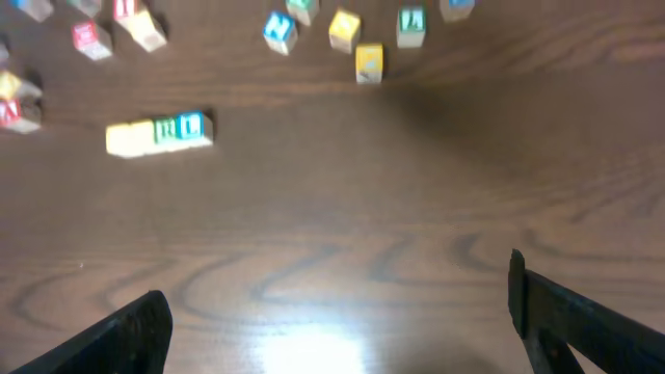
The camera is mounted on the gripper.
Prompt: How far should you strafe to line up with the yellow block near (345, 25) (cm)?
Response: right by 1.6 cm

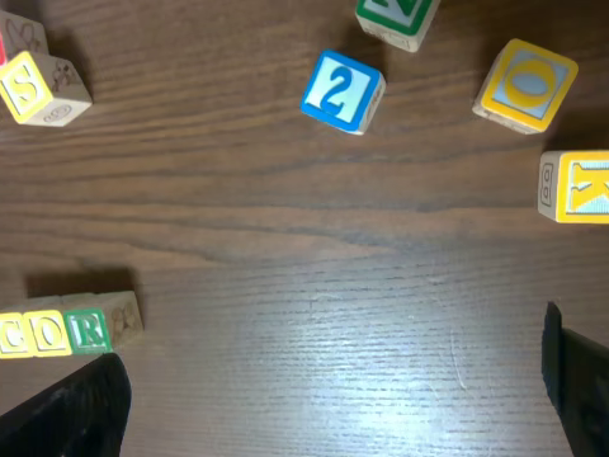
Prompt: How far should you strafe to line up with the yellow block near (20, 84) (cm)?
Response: left by 16.8 cm

